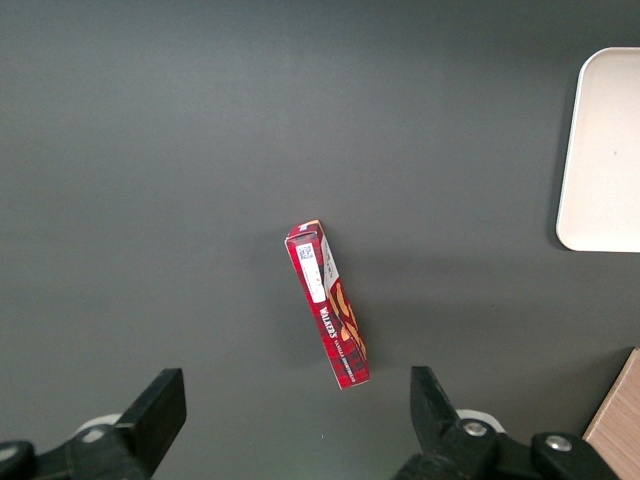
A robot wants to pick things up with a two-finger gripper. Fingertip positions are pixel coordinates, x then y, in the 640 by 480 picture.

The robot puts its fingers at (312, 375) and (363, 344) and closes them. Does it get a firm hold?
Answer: No

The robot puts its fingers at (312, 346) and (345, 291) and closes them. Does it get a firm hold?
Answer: Yes

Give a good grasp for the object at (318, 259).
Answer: [[298, 313], [352, 304]]

